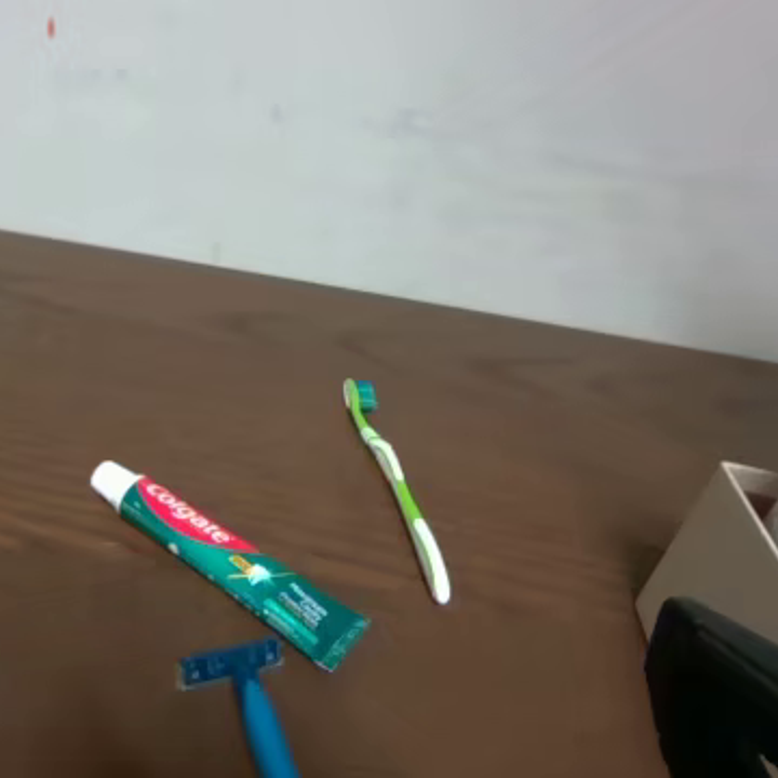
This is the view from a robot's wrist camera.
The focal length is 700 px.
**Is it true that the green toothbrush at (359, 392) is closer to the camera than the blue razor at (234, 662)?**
No.

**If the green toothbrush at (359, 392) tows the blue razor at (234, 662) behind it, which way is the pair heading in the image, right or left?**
Right.

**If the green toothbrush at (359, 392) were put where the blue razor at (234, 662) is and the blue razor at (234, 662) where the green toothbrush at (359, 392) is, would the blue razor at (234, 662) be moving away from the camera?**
Yes.

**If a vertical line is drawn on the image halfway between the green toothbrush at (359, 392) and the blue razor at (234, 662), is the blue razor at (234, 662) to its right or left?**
Left.

